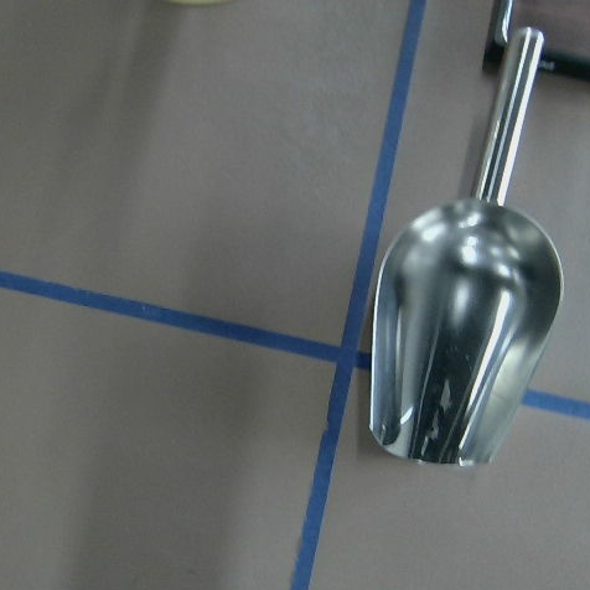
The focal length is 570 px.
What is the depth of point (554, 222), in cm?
35.1
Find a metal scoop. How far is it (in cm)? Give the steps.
Location: (466, 327)
Opposite edges: (411, 223), (561, 276)
Apparent size = sqrt((561 - 411)^2 + (276 - 223)^2) = 159 px
Real size ≈ 8.3 cm
Depth = focal length * real size / apparent size = 570 * 8.3 / 159 = 29.8 cm
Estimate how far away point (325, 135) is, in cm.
36.0
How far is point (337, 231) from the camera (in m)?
0.352
